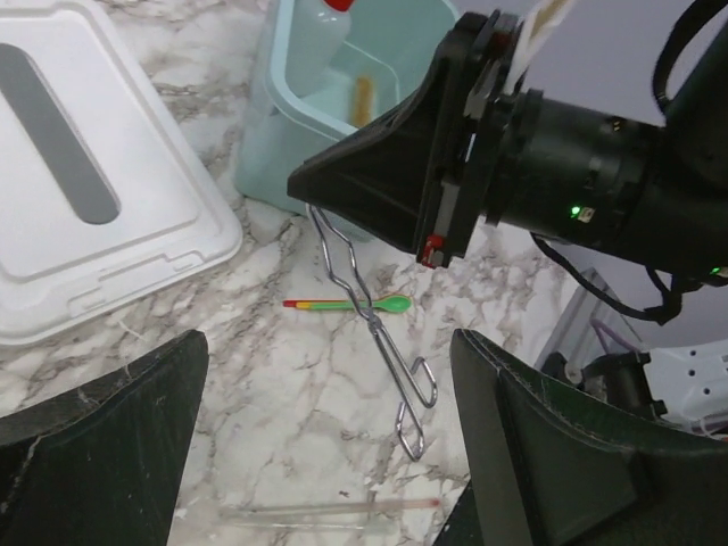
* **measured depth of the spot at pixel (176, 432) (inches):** 4.7
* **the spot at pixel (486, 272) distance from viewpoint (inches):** 25.1
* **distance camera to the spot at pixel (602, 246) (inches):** 8.2
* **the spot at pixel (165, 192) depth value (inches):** 16.1
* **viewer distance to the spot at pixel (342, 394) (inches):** 17.5
